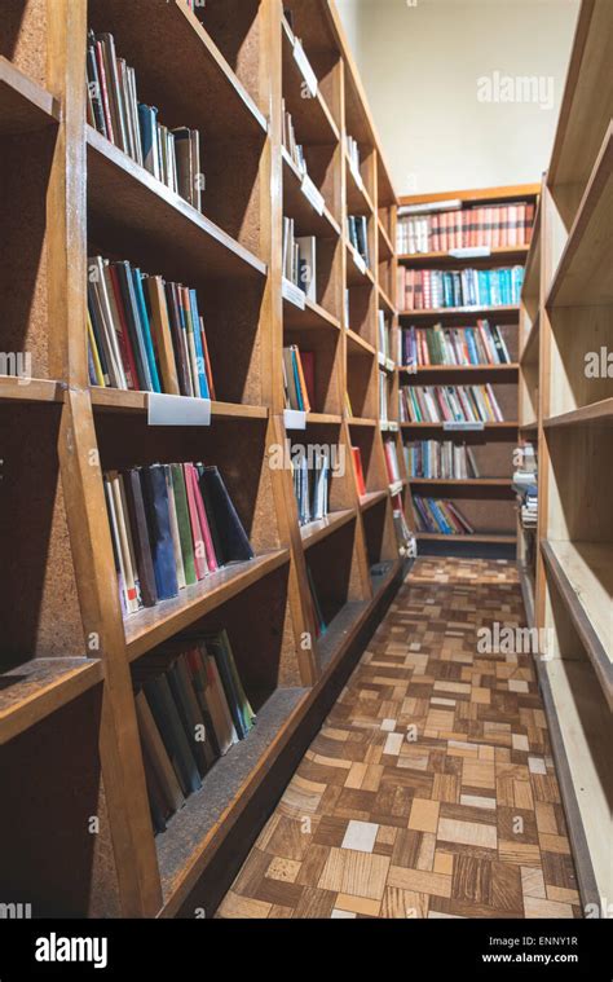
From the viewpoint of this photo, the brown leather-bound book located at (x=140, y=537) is 4.1 ft away.
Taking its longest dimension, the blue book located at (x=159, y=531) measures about 0.8 ft.
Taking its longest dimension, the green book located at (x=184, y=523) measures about 0.8 ft.
